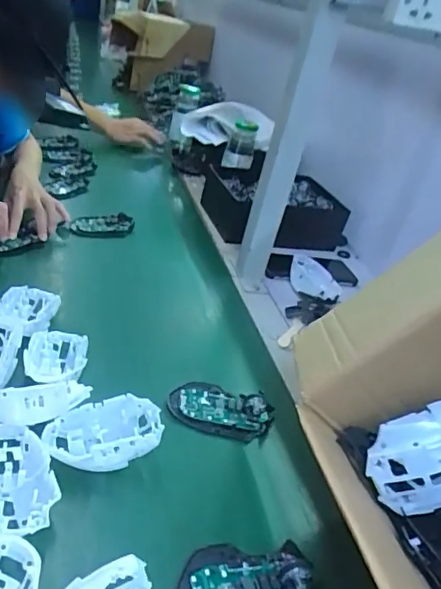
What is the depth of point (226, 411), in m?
0.56
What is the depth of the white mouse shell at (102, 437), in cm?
50.6
